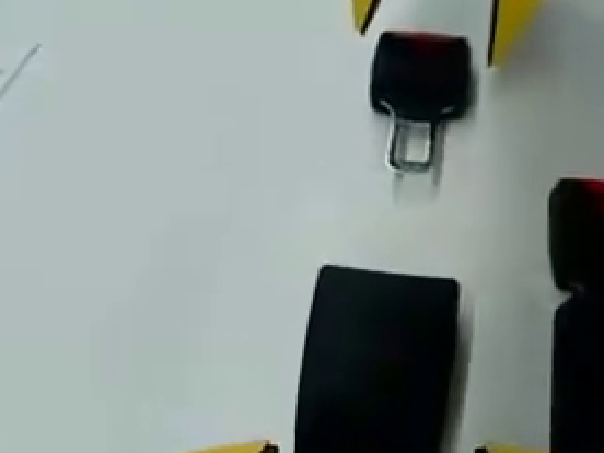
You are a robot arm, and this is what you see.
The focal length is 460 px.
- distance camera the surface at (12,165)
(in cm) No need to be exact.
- 26 centimetres
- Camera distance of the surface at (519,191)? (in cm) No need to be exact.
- 19 centimetres
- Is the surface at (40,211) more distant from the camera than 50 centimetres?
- no
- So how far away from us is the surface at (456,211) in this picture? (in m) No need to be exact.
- 0.19 metres
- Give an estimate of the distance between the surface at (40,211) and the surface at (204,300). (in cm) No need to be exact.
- 13 centimetres
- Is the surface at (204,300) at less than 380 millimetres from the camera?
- yes
